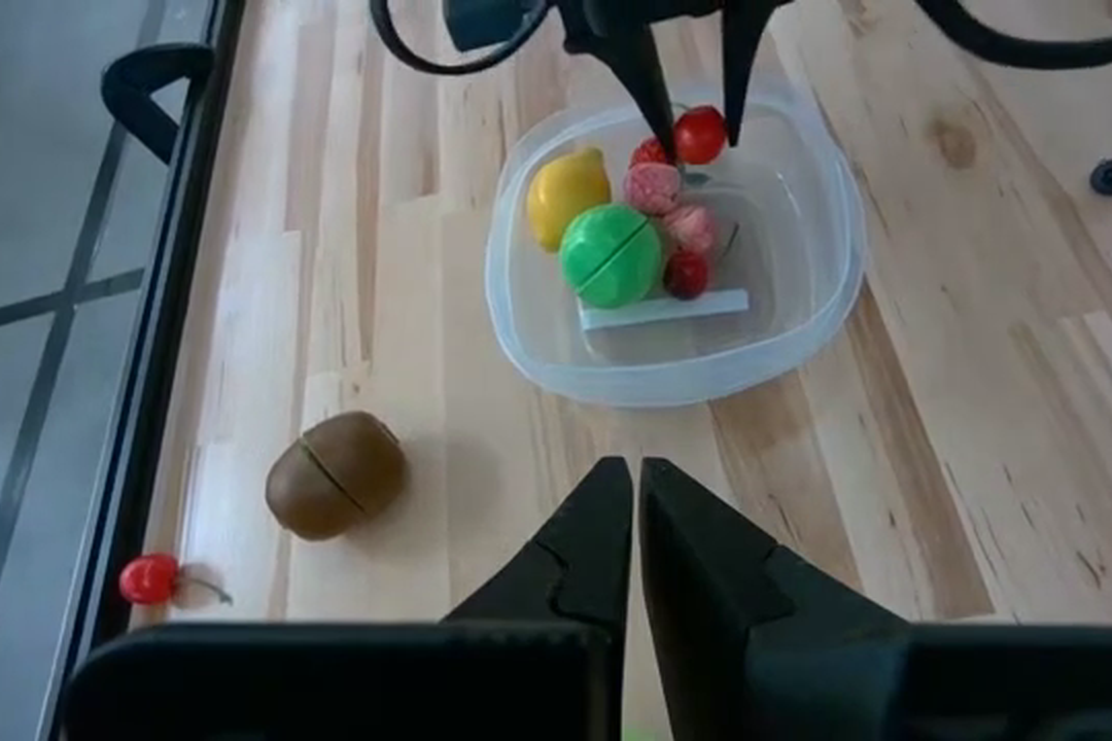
(1) What translation vector, in centimeters, points from the camera to the small dark berry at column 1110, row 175? Axes: x right, y down, z forward.
Solution: (23.9, -9.1, 30.0)
(2) Give three numbers, x, y, z, in centimeters: the position of the brown kiwi relative to the camera, with axes x right, y down, z forward.
Solution: (-11.1, 4.3, 30.0)
(3) What is the position of the yellow lemon in centimeters, measured from the camera along the axes x right, y down, z forward?
Solution: (-0.7, -9.8, 34.5)
